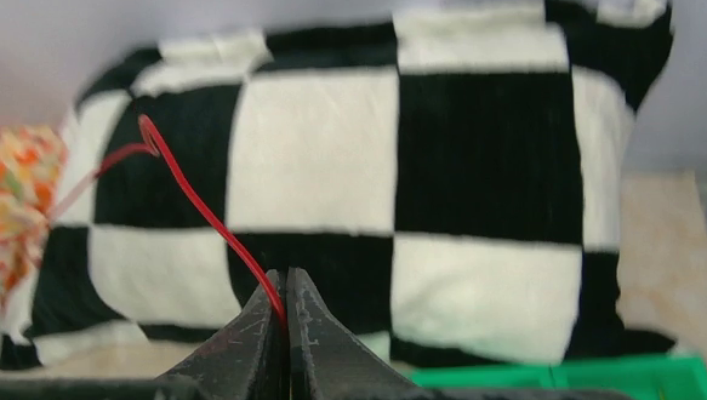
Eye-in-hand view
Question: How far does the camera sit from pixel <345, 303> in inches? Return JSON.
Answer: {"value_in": 19.1}

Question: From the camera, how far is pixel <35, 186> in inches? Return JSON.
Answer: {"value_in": 28.1}

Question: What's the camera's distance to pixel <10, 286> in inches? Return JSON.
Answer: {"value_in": 24.4}

